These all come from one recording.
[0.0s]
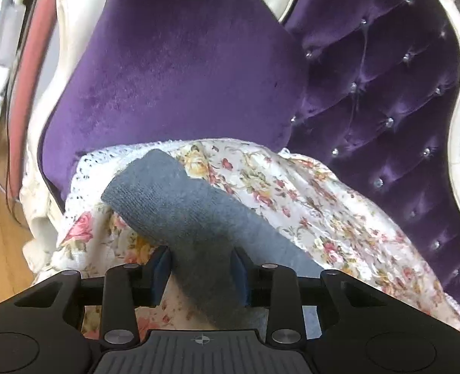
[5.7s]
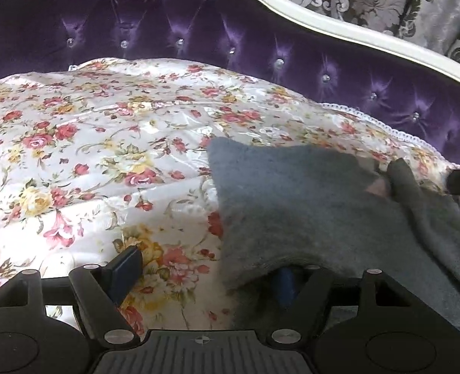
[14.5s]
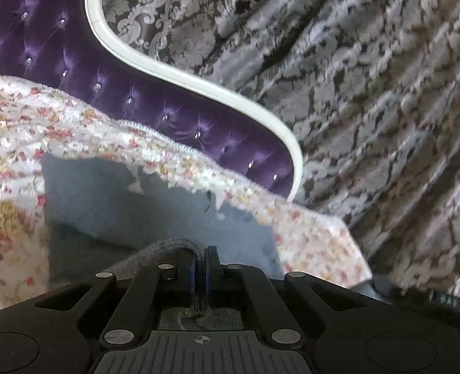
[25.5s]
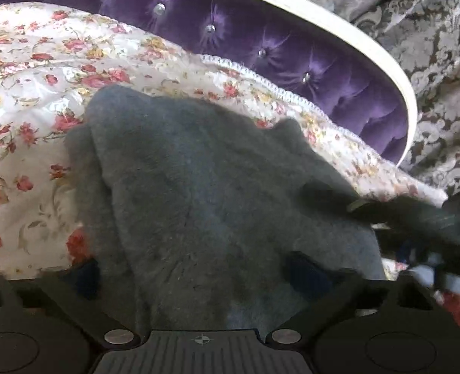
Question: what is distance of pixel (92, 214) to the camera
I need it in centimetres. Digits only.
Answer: 13.7

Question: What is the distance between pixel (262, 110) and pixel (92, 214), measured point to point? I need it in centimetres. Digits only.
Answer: 28.2

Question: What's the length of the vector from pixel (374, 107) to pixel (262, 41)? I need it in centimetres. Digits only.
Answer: 28.5

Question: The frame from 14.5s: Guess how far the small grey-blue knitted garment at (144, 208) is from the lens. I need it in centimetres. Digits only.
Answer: 40.4

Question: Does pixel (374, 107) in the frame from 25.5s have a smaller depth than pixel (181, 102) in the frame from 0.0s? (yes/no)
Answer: no

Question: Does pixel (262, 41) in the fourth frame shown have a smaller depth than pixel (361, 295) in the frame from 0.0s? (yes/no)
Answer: no

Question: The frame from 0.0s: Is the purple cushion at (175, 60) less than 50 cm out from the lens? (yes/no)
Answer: yes

